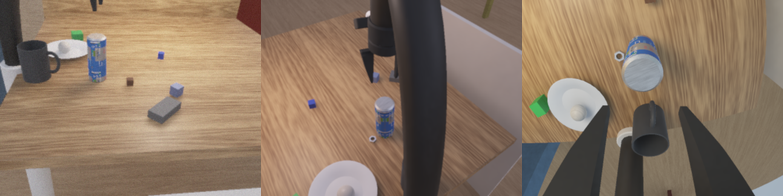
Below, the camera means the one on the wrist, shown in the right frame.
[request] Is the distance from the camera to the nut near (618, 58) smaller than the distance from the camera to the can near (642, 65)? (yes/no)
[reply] No
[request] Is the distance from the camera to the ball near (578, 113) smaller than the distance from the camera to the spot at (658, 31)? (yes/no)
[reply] No
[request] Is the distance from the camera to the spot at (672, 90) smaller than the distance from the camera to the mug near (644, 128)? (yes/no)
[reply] No
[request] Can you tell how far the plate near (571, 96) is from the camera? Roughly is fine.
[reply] 35 centimeters
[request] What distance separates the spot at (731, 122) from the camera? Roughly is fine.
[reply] 158 centimeters
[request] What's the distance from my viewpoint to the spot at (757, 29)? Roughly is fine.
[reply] 29 centimeters
